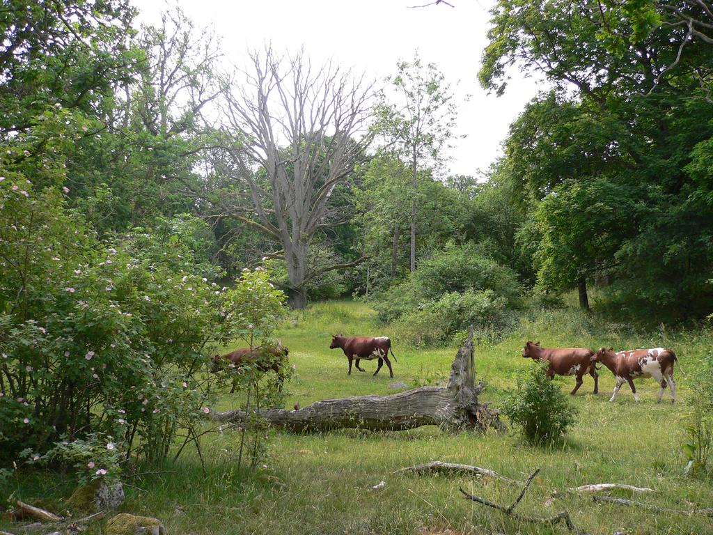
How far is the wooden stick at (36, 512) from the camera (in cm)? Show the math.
Opposite edges: (16, 503), (62, 520)
Actual size ≈ 38.2 cm
Size in the image = √((62 − 16)² + (520 − 503)²) = 49 px
Focal length ≈ 510 px
Distance = focal length × actual size ÷ size in the image = 510 × 38.2 ÷ 49 = 397.6 cm
